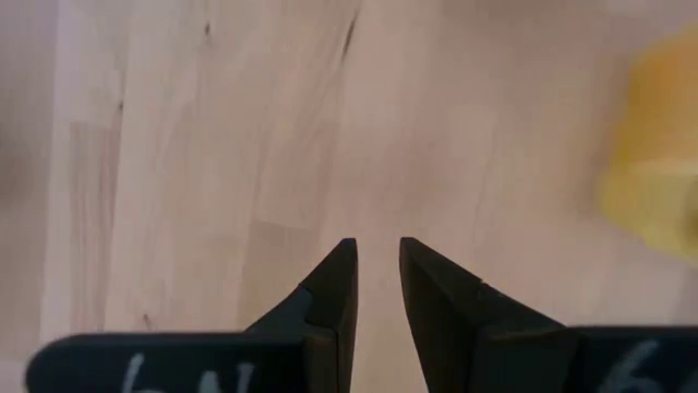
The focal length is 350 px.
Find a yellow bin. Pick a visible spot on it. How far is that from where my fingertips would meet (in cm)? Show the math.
Where the fingertips would meet: at (383, 256), depth ~ 10.9 cm
Yellow bin: at (648, 187), depth ~ 21.3 cm
Forward = object depth - fingertip depth = 21.3 - 10.9 = 10.4 cm
Right of the fingertips ~ 17.3 cm
Down from the fingertips ~ -2.4 cm
Straight-line distance = sqrt(forward**2 + right**2 + down**2) = sqrt(10.4**2 + 17.3**2 + (-2.4)**2) = 20.3 cm
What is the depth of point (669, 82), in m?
0.204
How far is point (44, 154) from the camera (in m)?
0.237
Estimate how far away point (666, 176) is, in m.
0.212
